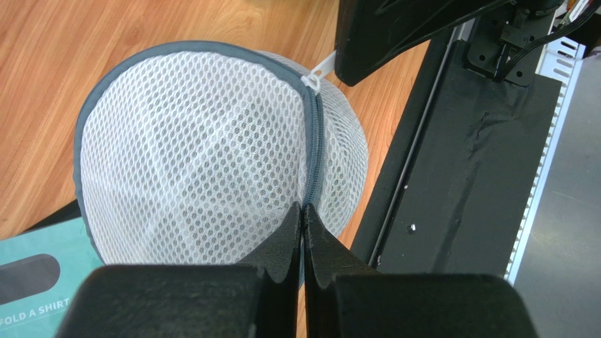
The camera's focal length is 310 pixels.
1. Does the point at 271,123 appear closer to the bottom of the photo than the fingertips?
no
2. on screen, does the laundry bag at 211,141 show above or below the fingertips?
above
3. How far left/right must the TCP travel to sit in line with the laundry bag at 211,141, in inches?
1.8 inches to the left
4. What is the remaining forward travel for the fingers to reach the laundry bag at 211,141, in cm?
2.5 centimeters
